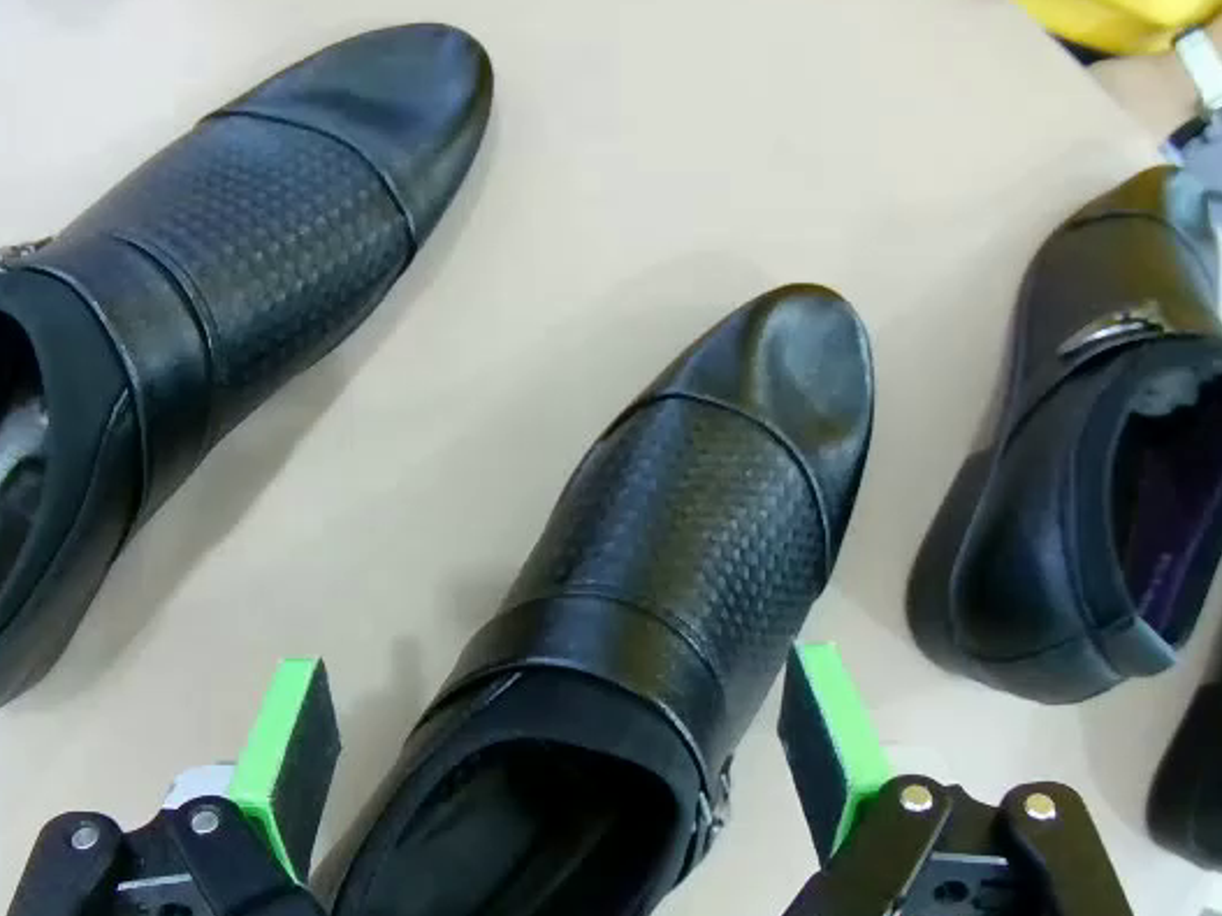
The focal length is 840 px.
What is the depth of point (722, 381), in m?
0.239
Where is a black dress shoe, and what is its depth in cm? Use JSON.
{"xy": [645, 703], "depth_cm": 16.6}
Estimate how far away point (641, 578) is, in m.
0.194
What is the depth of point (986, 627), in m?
0.234
